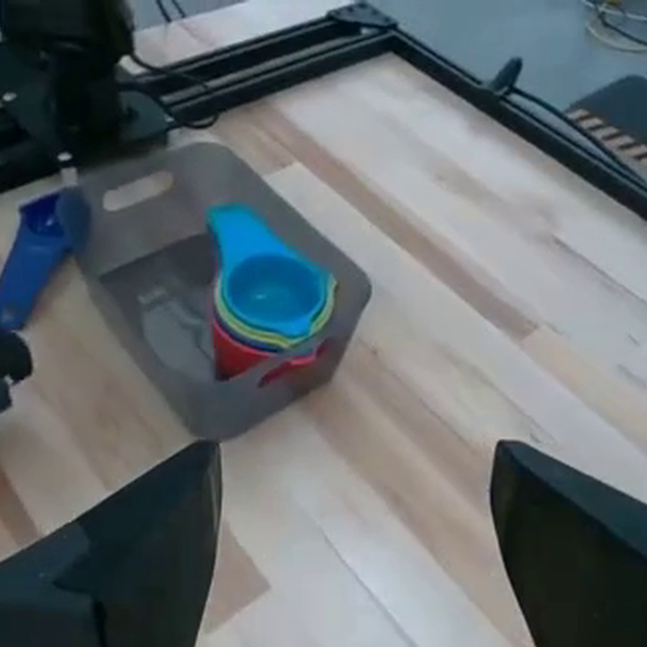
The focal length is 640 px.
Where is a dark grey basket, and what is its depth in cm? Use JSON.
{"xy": [145, 254], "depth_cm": 52.1}
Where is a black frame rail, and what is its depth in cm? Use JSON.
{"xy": [242, 72], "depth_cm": 67.9}
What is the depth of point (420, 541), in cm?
39.7
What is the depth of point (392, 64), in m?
0.738
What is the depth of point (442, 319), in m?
0.510
